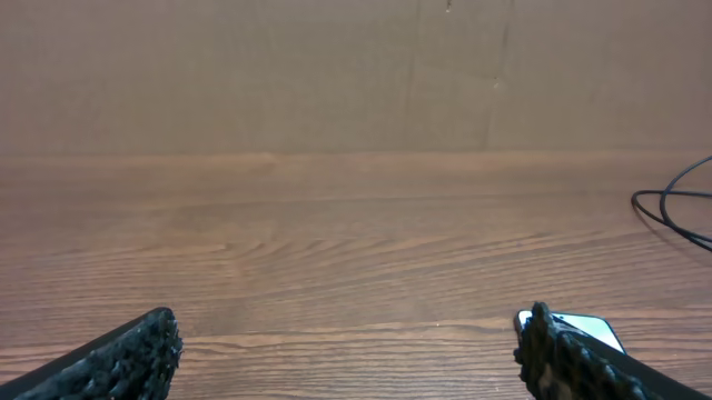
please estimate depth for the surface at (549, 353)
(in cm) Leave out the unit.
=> 8.6
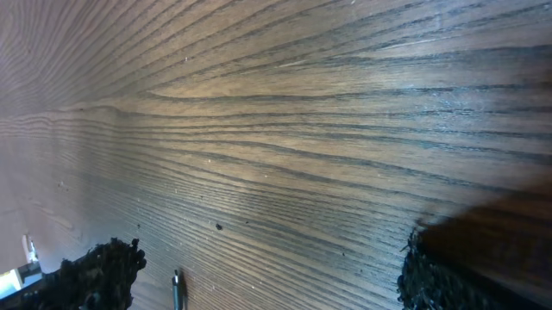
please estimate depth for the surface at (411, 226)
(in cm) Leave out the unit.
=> 9.6
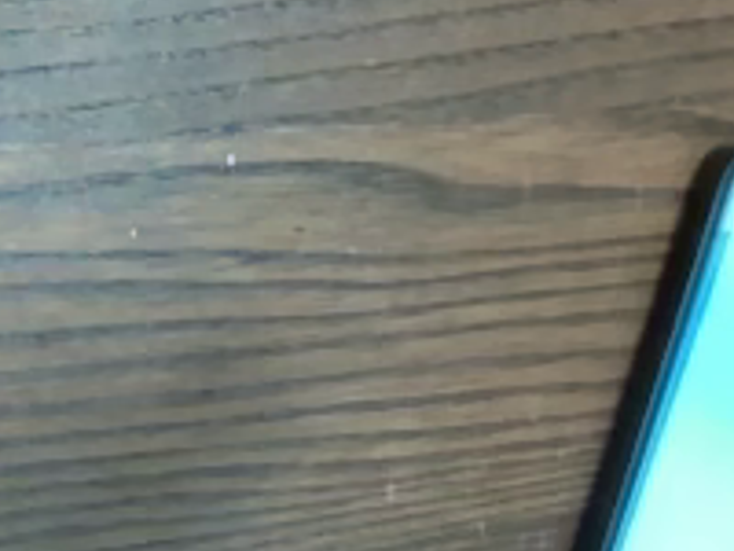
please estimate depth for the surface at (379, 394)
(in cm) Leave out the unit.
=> 20.7
